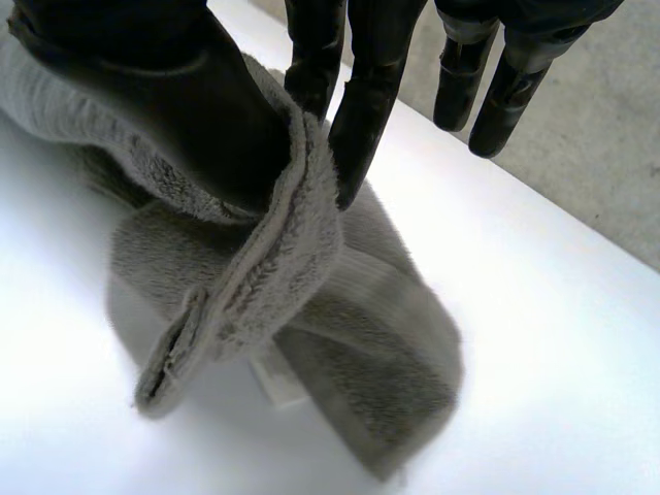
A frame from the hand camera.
**Distance of the point at (x=257, y=51) from the lens, in millimeters?**
About 681 millimeters

**Depth of the point at (x=652, y=332) from the viewer, in millimeters?**
About 459 millimeters

**The point at (x=572, y=304) or the point at (x=599, y=78), which one's closer?**
The point at (x=572, y=304)

**Based on this photo, what's the distance between the point at (x=641, y=145) and the point at (x=425, y=156), in millimeters?**
About 279 millimeters

